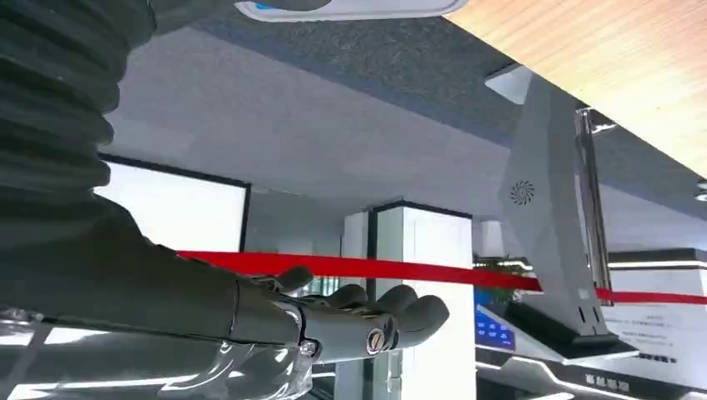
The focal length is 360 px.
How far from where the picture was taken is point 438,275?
43.19 inches

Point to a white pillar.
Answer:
(418,242)

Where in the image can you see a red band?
[434, 270]

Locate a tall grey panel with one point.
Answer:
[543, 217]
